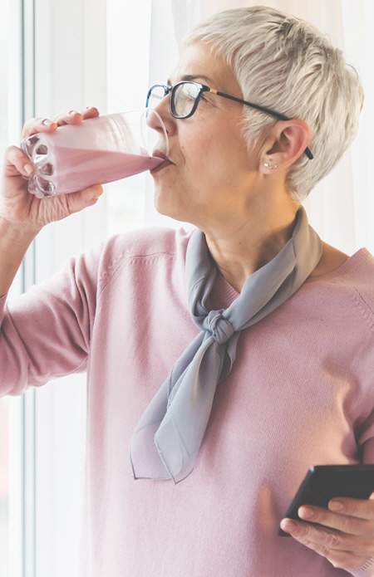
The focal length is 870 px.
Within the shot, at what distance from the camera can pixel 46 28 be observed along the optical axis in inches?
71.2

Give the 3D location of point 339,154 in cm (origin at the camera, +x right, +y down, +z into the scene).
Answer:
(26, -22, 146)

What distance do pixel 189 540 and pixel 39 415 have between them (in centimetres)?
62

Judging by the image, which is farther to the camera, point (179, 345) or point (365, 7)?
point (365, 7)

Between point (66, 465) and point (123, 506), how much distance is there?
49 cm

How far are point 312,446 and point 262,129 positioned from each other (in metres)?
0.49

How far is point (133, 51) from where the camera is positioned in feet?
6.14

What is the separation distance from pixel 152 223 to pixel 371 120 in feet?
1.98

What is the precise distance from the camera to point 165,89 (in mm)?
1362

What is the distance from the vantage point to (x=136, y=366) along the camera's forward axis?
4.65 ft

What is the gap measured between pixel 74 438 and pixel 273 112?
2.79ft

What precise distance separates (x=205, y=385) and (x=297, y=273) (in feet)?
0.76

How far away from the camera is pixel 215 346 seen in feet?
4.45

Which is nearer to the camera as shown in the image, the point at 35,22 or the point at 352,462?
the point at 352,462

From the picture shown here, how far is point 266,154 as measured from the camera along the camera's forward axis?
1.37 m

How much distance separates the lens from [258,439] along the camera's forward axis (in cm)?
132

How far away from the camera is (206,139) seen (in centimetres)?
133

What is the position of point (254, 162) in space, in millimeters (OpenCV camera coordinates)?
(107, -199, 1371)

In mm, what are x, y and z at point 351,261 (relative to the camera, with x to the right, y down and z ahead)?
(271, -44, 1436)

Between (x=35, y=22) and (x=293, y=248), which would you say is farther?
(x=35, y=22)

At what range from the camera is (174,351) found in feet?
4.65
